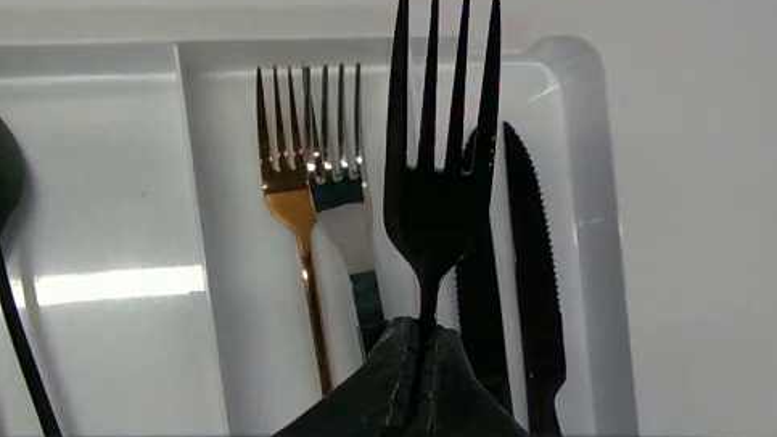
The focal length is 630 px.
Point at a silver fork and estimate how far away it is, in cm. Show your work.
Location: (338, 177)
Edges: (317, 212), (368, 207)
Size in the image = sqrt((368 - 317)^2 + (212 - 207)^2) = 51 px
Physical size ≈ 2.0 cm
Depth = focal length * physical size / size in the image = 630 * 2.0 / 51 = 24.7 cm
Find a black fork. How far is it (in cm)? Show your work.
Location: (435, 209)
Edges: (386, 169), (492, 174)
Size in the image = sqrt((492 - 386)^2 + (174 - 169)^2) = 106 px
Physical size ≈ 2.4 cm
Depth = focal length * physical size / size in the image = 630 * 2.4 / 106 = 14.3 cm
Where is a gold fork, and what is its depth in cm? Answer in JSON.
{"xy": [283, 182], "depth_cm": 24.4}
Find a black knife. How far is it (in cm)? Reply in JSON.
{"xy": [534, 254], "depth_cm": 27.8}
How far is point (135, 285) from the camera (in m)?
0.232
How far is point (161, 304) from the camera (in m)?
0.235
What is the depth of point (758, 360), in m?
0.325
